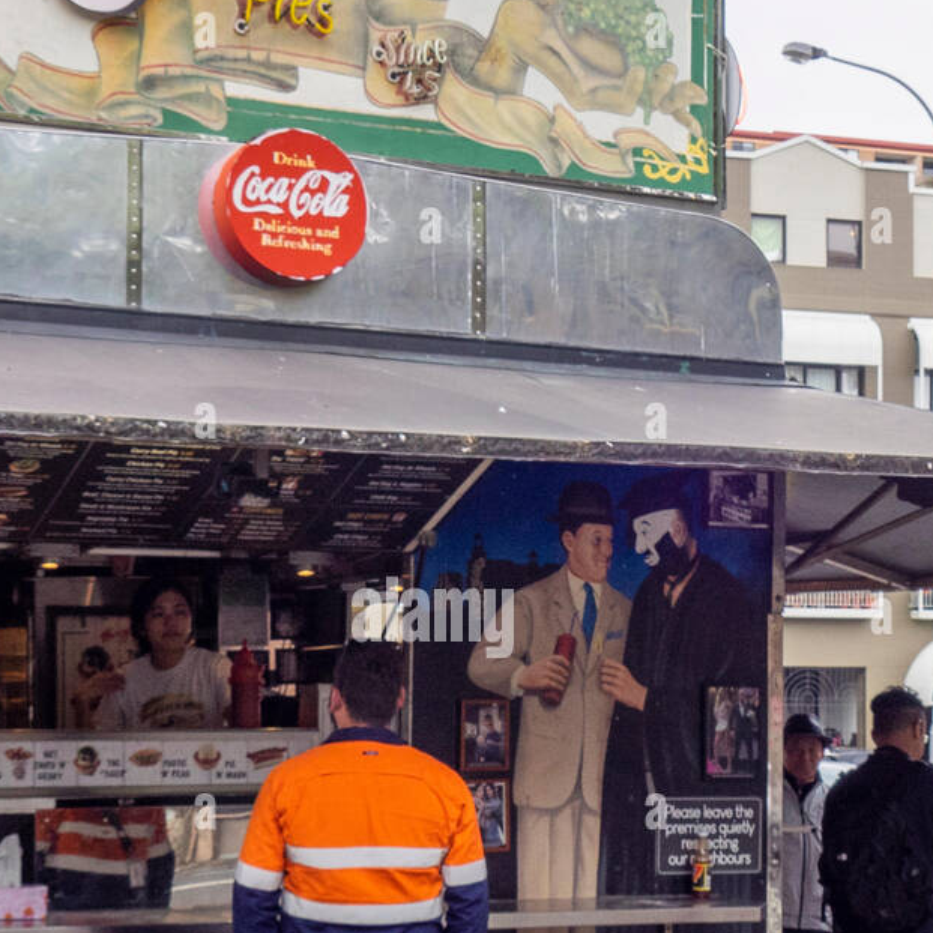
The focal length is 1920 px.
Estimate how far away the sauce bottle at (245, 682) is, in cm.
743.0
